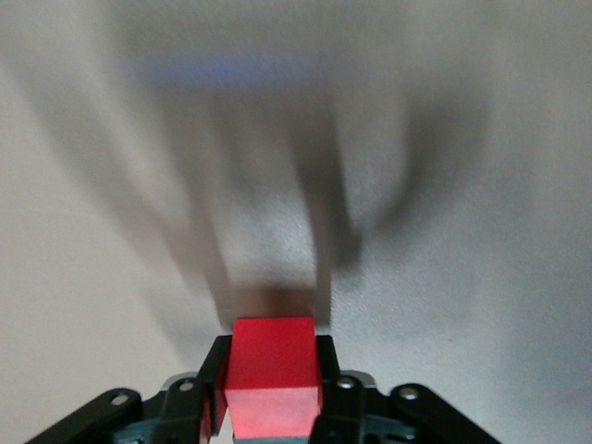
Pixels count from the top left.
Question: Depth of the red cube located at (273,375) from the viewer? Round it. Tell me briefly.
Answer: 5 inches.

Question: Camera distance of the spot at pixel (429,127)? Round it. Answer in a sentence.
Answer: The camera is 4 inches from the spot at pixel (429,127).

Question: What distance is the spot at pixel (207,56) from the camera at? Round it. Tell me briefly.
Answer: Approximately 4 inches.

Question: Find the depth of the spot at pixel (350,365). Round it. Answer in a sentence.
Answer: The camera is 7 inches from the spot at pixel (350,365).

Question: How far do you reckon the red cube located at (273,375) is from the spot at pixel (207,56)? Round it. Tell me briefly.
Answer: approx 4 inches

Question: Could you work out the distance between the spot at pixel (350,365) and the spot at pixel (364,89)? Round it. Answer in a sentence.
Answer: It's about 5 inches.

Question: How much distance separates the camera from the spot at pixel (364,89)? Round it. Tell me briefly.
Answer: 4 inches, roughly.

